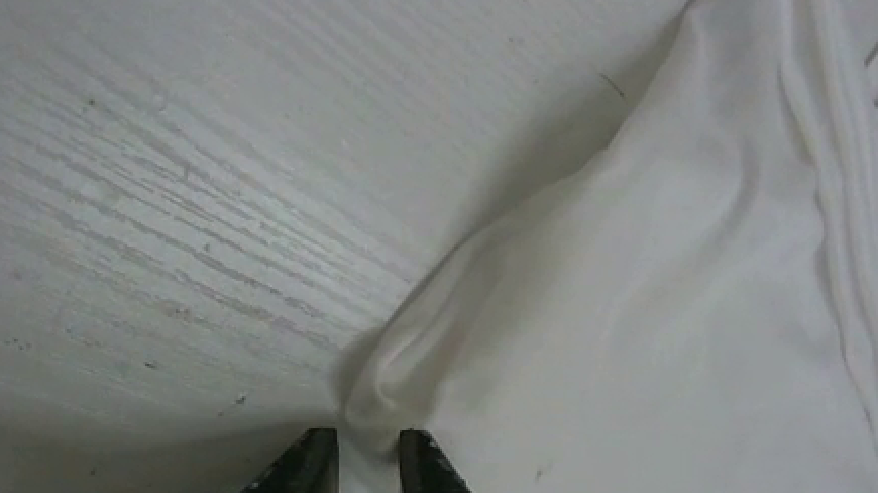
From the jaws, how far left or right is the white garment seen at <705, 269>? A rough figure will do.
Probably 9 centimetres to the right.
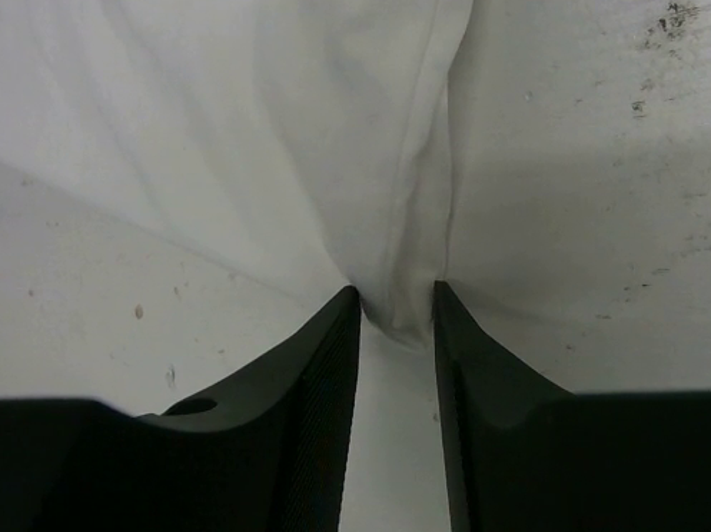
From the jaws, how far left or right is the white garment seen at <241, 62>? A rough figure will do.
Probably 4 centimetres to the left.
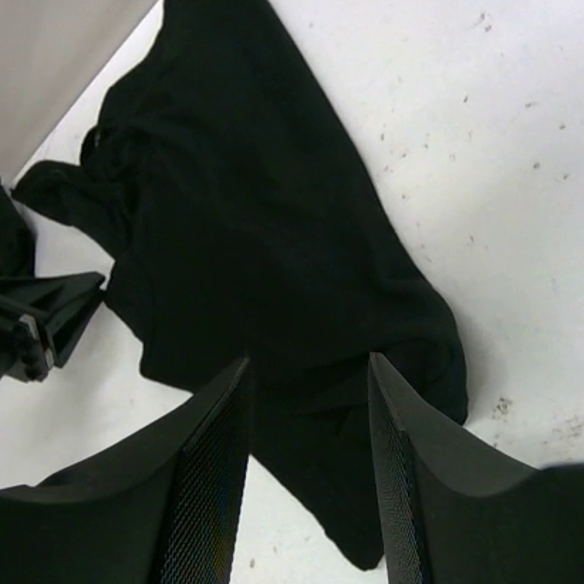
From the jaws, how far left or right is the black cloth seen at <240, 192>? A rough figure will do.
Probably 5 centimetres to the left.
